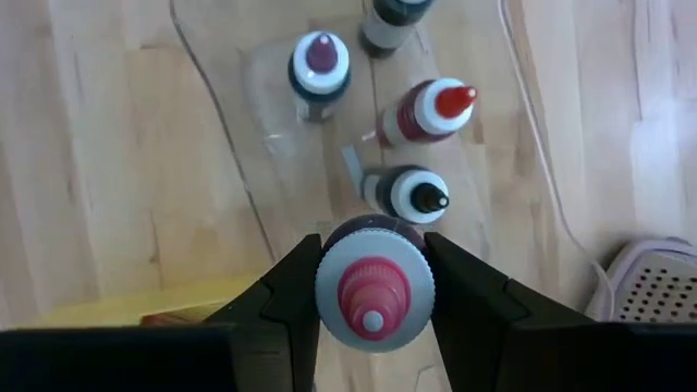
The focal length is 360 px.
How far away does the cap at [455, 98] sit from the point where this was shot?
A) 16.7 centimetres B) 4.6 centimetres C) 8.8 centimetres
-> A)
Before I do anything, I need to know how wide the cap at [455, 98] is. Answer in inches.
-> 0.7 inches.
